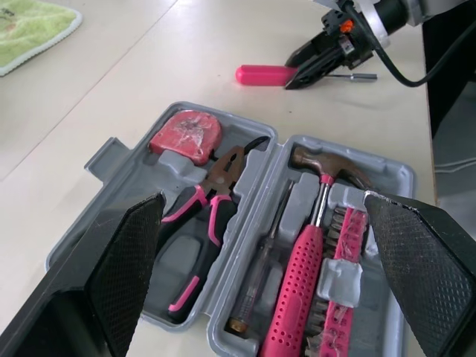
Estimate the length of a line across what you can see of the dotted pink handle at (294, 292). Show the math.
Actual span ~ 2.2 cm
Edge pixels: (281, 289), (312, 298)
Span in the image = sqrt((312 - 281)**2 + (298 - 289)**2) = 32 px
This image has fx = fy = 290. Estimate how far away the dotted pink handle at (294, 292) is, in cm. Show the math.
Distance from the camera = focal length * actual span / span in the image = 290 * 2.2 / 32 = 19.9 cm
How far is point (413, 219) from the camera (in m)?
0.075
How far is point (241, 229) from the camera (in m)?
0.229
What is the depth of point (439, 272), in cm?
6.5
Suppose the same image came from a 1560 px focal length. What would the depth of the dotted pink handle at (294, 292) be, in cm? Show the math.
Distance from the camera = focal length * actual span / span in the image = 1560 * 2.2 / 32 = 107.3 cm
